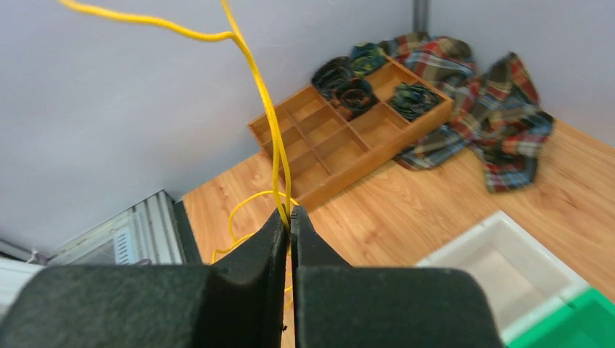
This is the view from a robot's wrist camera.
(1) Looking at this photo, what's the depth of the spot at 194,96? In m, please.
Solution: 0.620
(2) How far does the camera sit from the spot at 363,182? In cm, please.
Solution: 60.1
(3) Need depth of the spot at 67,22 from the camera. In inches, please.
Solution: 18.0
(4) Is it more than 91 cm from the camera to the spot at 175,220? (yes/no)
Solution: no
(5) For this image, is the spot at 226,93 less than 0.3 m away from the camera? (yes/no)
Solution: no
